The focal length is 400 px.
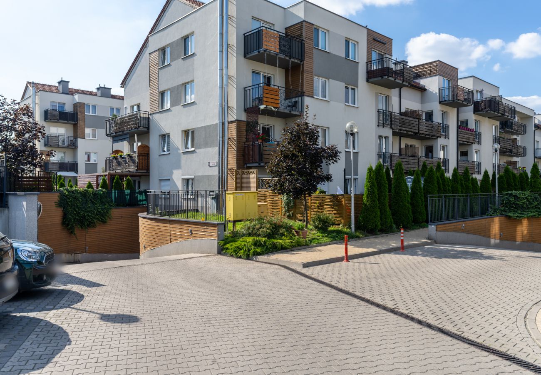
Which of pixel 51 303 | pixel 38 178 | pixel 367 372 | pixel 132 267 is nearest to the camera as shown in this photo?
pixel 367 372

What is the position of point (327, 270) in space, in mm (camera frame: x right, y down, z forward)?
(1524, 2216, 10633)

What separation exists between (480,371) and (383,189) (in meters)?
12.6

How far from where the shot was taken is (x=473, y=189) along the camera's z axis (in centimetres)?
2342

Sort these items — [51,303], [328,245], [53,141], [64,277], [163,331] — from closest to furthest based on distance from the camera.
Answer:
[163,331] < [51,303] < [64,277] < [328,245] < [53,141]

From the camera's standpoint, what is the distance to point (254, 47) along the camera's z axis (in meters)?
19.7

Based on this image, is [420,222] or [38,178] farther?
[420,222]

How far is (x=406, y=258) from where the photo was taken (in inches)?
492

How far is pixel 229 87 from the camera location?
2023cm

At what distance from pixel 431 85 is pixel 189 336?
30.9 m

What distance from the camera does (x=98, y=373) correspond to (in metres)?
4.33

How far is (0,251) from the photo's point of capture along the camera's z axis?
5.81 meters

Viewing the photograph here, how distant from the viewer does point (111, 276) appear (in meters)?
9.88

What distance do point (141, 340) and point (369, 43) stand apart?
992 inches

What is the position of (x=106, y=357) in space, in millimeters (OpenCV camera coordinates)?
(-1972, 2047, 4773)

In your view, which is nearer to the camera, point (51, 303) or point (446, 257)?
point (51, 303)

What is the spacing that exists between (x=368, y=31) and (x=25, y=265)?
24814mm

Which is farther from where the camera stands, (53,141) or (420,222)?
(53,141)

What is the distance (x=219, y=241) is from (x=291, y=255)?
9.15 ft

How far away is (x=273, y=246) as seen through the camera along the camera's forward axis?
12844mm

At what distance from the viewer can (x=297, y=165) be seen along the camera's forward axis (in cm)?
1470

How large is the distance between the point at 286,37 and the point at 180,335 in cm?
1773

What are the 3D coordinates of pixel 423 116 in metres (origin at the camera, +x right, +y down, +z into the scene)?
(11.94, -5.59, 31.05)
